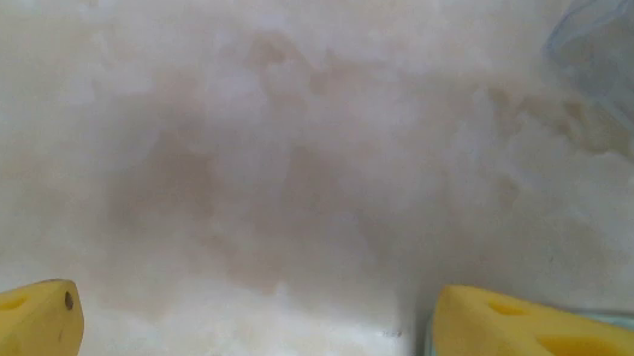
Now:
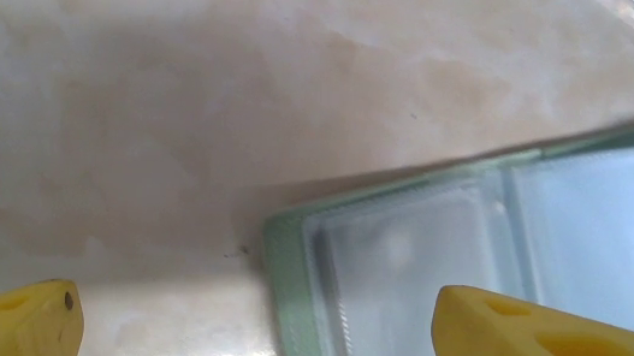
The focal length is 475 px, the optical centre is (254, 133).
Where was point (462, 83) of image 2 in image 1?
[593, 244]
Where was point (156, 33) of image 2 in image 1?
[376, 130]
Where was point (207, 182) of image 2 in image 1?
[384, 263]
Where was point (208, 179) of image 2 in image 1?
[385, 261]
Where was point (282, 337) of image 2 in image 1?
out of view
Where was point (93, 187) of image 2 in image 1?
[295, 238]
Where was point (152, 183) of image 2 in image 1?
[341, 250]
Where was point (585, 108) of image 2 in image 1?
out of view
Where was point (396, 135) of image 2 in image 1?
[535, 271]
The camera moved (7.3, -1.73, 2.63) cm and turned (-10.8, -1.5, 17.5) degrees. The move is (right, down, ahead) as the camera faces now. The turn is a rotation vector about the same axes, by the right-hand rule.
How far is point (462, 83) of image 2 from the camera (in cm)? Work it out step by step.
Match in image 1: (593, 244)
Lens distortion: small
Without the rotation = (593, 244) rotated by (10.8, 1.5, -17.5) degrees = (615, 46)
Parallax in x = 615 - 462 = 153 px
Pixels from centre = 615 - 254 = 361 px
Depth = (focal length * move right - pixels from centre * move ahead) / parallax = (475 * 7.3 - 361 * 2.63) / 153 = (3467.5 - 949.43) / 153 = 2518.07 / 153 = 16.5 cm
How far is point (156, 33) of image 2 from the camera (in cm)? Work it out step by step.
Match in image 1: (376, 130)
Lens distortion: small
Without the rotation = (376, 130) rotated by (10.8, 1.5, -17.5) degrees = (372, 0)
Parallax in x = 372 - 156 = 216 px
Pixels from centre = 372 - 254 = 118 px
Depth = (focal length * move right - pixels from centre * move ahead) / parallax = (475 * 7.3 - 118 * 2.63) / 216 = (3467.5 - 310.34) / 216 = 3157.16 / 216 = 14.6 cm
